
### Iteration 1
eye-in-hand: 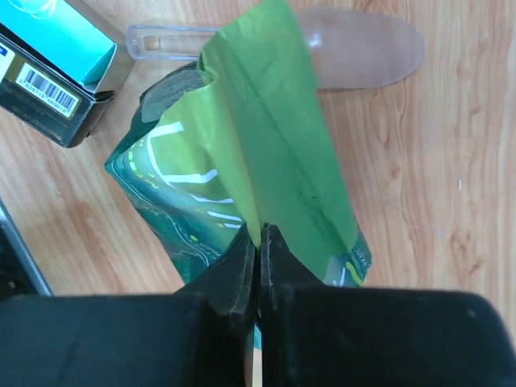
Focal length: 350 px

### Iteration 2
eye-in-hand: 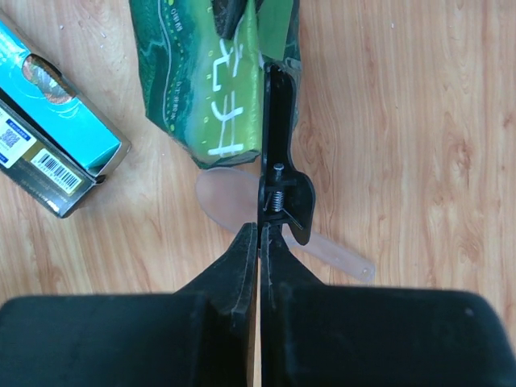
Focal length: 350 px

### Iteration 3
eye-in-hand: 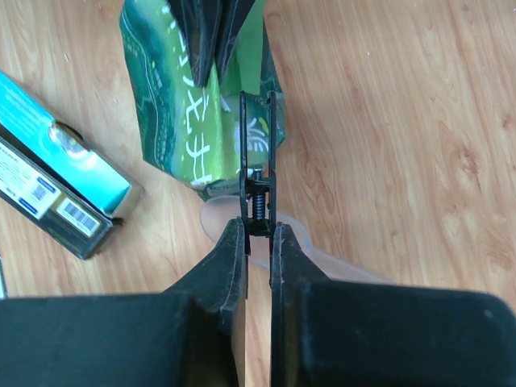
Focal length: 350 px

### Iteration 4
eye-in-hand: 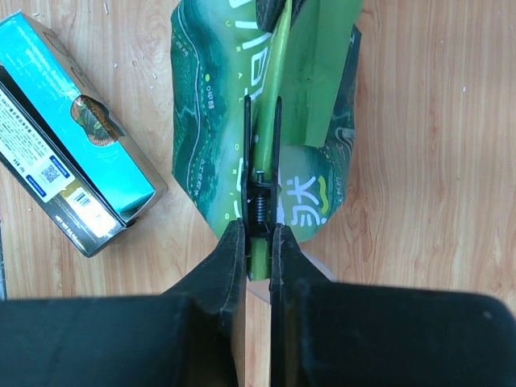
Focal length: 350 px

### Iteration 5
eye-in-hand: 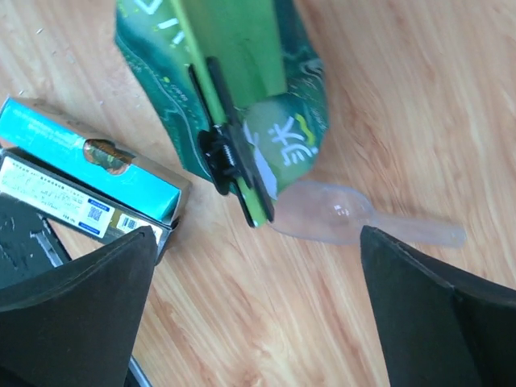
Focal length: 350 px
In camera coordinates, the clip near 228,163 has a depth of 18.6 centimetres.
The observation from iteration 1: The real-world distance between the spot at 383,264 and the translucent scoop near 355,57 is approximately 20.4 centimetres.
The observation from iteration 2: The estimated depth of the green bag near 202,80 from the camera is 21.7 centimetres.
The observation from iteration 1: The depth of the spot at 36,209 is 33.3 centimetres.
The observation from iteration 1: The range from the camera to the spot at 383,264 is 35.5 centimetres.
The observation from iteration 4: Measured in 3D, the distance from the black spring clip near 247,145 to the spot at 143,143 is 22.4 centimetres.
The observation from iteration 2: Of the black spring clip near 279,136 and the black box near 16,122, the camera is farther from the black box.
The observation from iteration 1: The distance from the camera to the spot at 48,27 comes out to 23.2 centimetres.
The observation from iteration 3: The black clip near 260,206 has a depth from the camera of 14.3 centimetres.
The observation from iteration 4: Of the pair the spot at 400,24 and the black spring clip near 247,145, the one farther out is the spot at 400,24.
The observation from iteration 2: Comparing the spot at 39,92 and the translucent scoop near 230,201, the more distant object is the translucent scoop near 230,201.
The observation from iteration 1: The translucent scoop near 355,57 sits 28.4 centimetres from the camera.
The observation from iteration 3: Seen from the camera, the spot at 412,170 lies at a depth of 41.1 centimetres.
